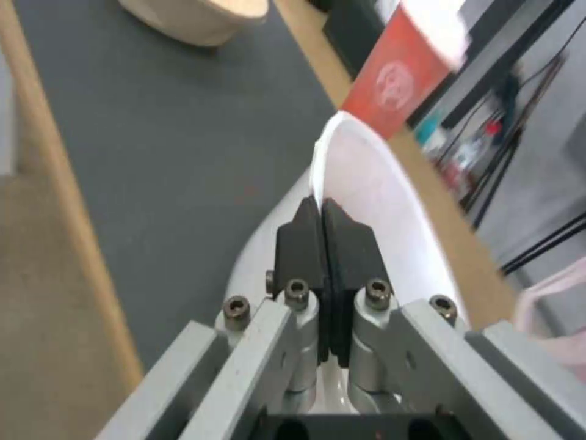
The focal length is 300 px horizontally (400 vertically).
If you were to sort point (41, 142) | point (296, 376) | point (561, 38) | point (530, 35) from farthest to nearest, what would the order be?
1. point (561, 38)
2. point (530, 35)
3. point (41, 142)
4. point (296, 376)

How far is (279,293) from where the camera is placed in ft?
0.309

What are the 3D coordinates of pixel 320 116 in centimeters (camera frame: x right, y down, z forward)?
(4.1, -12.2, 47.2)

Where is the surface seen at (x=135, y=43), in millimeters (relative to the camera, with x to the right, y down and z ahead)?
(-167, -138, 309)

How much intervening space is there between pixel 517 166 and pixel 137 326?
109.04 inches

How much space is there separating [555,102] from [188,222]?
269.8 centimetres

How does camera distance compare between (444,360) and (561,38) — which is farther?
(561,38)

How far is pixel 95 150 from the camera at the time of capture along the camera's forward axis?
0.234 meters

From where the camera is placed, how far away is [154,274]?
0.220 meters

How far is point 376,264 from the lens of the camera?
0.102 meters

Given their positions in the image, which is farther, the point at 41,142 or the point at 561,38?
the point at 561,38

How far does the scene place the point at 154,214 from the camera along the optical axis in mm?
240

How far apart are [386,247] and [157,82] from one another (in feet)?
0.839

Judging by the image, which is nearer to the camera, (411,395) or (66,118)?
(411,395)

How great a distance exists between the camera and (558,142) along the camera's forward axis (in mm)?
2060

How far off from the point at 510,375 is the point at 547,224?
2.759 meters

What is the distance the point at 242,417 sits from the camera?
5.8 cm

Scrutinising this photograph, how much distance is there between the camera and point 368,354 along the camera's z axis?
89mm

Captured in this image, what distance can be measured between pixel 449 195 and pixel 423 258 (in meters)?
0.524

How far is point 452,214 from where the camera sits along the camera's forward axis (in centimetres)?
63.2

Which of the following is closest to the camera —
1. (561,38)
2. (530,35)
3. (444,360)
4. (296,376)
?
(444,360)

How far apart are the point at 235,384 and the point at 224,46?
40.4cm

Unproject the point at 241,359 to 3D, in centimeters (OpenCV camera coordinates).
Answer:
(-1.2, 2.4, 6.8)
